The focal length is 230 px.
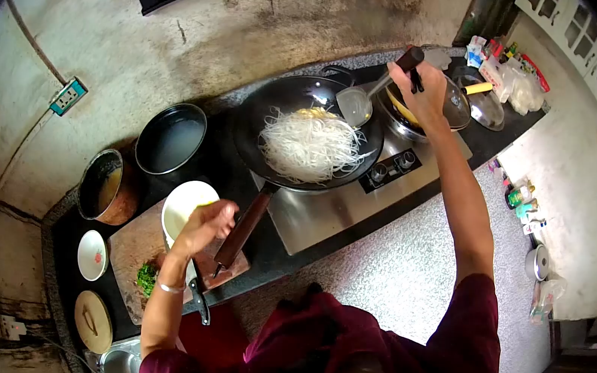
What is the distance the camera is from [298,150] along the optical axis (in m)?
0.55

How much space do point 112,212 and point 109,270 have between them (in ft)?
0.86

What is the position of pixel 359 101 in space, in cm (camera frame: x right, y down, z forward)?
(16.0, -22.3, 55.9)

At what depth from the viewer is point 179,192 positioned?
554 millimetres

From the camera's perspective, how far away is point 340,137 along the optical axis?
0.58 meters

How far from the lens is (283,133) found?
0.59 metres

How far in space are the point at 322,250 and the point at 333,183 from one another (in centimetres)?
18.6

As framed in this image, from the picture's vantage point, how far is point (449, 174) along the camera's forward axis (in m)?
0.27

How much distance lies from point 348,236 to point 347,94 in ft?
1.24

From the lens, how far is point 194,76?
1.936 ft

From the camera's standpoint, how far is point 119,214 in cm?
54.8

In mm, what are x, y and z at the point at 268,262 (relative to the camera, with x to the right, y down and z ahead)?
(-76, 195, 572)

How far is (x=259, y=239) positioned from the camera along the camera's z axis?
58.1 centimetres

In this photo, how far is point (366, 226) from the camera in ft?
1.93

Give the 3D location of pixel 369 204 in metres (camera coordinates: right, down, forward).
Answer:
(0.293, 0.071, 0.917)

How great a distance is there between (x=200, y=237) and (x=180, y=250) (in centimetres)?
4.1
